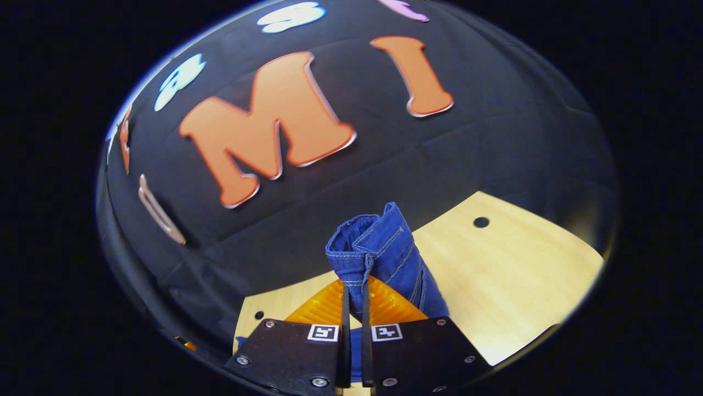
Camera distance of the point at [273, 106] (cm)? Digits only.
27

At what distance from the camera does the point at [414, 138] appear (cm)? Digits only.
37

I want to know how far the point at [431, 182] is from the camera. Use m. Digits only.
0.44

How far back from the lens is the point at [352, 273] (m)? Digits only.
0.12

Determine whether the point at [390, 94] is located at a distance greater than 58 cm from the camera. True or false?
False

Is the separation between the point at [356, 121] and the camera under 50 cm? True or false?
True

